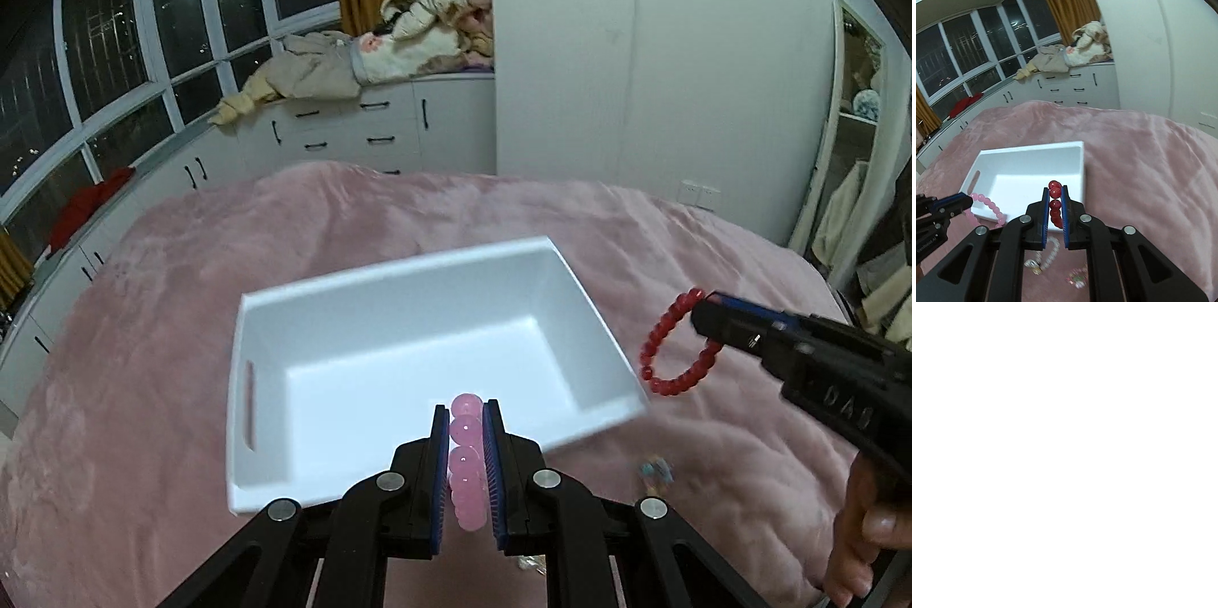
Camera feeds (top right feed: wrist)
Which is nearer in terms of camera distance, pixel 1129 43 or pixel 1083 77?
pixel 1129 43

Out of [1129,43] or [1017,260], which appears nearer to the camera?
[1017,260]

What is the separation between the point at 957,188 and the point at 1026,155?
1.055 ft

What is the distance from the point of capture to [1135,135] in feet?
1.22

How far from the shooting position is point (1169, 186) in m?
0.24

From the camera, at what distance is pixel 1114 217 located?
0.25 meters

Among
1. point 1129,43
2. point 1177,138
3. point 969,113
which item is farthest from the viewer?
point 969,113

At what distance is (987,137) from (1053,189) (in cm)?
52.6

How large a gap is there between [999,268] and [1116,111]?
559 millimetres

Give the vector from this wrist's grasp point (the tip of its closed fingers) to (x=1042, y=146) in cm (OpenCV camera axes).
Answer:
(-4.6, -5.0, 18.8)

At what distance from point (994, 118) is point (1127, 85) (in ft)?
2.93

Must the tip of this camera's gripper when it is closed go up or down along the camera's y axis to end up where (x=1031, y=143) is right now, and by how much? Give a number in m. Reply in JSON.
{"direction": "up", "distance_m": 0.063}

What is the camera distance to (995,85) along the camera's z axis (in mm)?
1962

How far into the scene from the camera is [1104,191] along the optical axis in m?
0.29

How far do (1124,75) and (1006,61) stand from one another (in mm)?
2249

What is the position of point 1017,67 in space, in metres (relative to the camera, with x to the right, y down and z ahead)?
(-0.911, -1.611, 2.303)

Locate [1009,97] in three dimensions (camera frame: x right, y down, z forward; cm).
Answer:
(-76.6, -73.5, 172.2)

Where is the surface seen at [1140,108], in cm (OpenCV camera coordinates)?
(53.1, -30.7, 89.8)

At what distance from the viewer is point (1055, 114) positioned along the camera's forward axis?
61.0cm

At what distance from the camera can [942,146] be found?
1.14m

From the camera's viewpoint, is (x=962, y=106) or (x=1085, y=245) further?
(x=962, y=106)

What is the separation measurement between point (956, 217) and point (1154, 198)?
0.53 meters

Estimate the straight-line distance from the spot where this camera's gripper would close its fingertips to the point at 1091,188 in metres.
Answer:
0.20

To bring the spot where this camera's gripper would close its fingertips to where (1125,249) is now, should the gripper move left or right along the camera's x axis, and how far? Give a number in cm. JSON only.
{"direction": "right", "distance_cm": 3.8}

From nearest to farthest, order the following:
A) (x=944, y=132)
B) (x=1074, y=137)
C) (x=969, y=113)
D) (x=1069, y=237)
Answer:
(x=1069, y=237) → (x=1074, y=137) → (x=944, y=132) → (x=969, y=113)

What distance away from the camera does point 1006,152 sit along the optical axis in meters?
0.33

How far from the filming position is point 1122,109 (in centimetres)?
98.9
